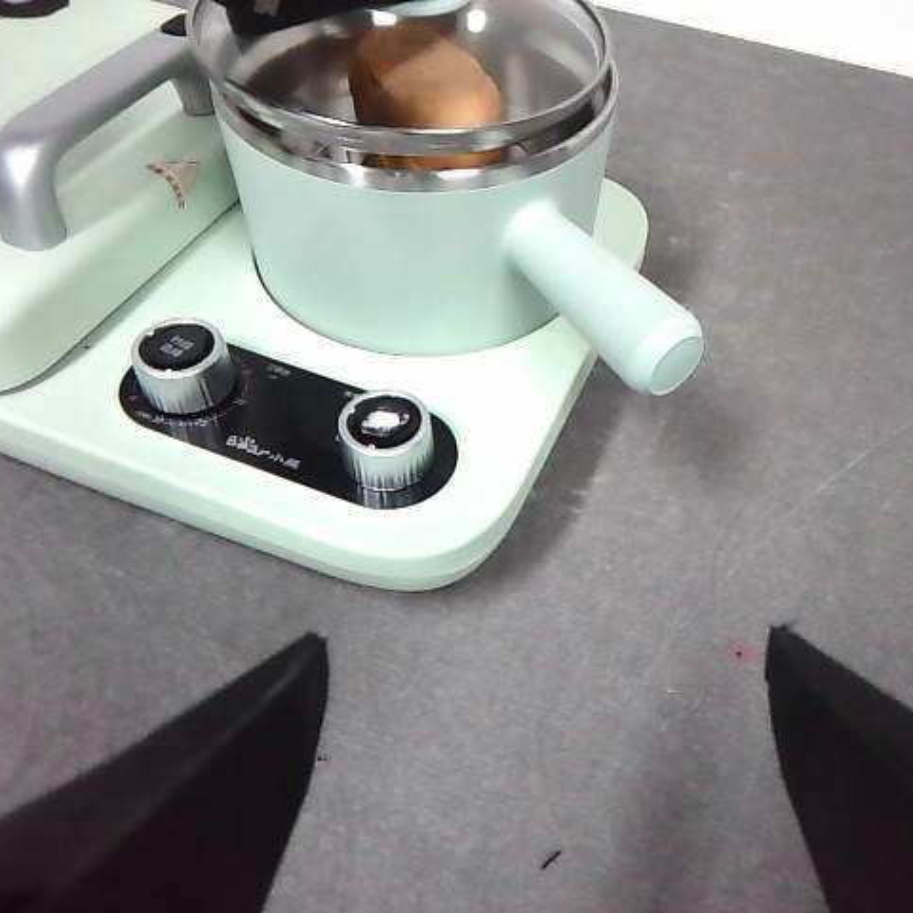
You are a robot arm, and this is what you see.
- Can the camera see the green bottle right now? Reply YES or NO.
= NO
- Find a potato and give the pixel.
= (421, 80)
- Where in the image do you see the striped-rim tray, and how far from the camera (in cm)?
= No striped-rim tray in this image
